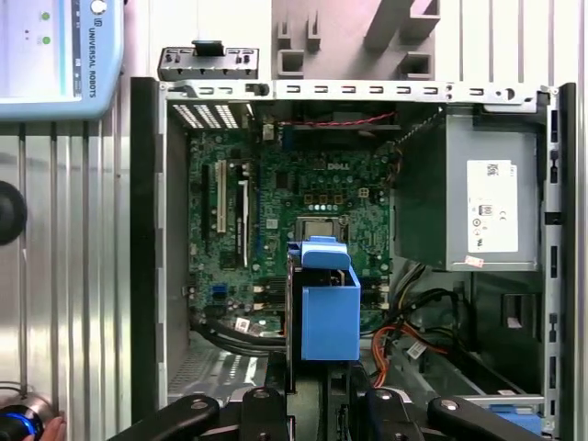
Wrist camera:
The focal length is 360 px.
Prompt: Need depth of the surface at (195, 300) from the camera.
A. 17.3in B. 10.4in
Response: A

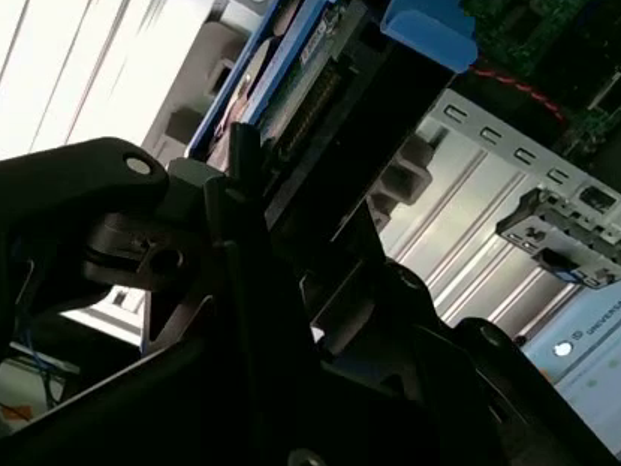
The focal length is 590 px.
Prompt: Need depth of the surface at (183, 128) from the camera.
A. 17.2in B. 58.5in C. 31.8in
Response: A

